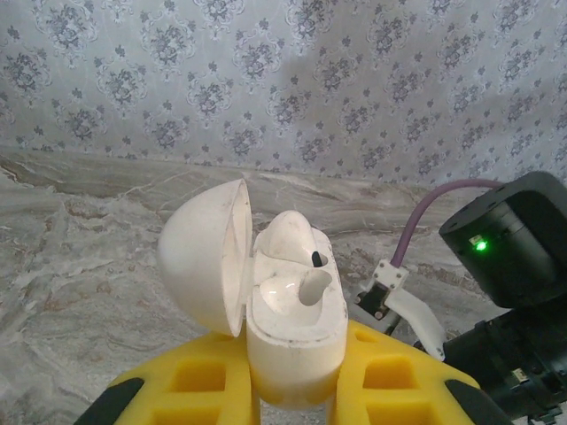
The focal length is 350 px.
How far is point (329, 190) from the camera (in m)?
0.57
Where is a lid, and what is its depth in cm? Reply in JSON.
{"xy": [205, 239], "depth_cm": 6.6}
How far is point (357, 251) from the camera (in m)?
0.47
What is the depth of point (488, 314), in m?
0.44
